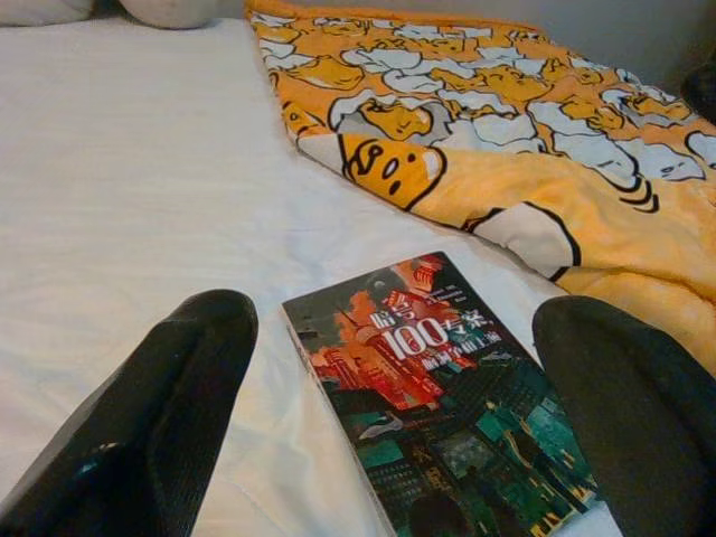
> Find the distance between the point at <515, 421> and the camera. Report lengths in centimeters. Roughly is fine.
about 28 cm
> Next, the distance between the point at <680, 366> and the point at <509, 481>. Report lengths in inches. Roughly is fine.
about 8 in
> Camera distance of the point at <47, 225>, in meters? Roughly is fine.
about 0.39 m
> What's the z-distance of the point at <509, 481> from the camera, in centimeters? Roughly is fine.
about 25 cm
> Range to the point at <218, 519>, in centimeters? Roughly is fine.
about 22 cm
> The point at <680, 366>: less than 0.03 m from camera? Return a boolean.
false
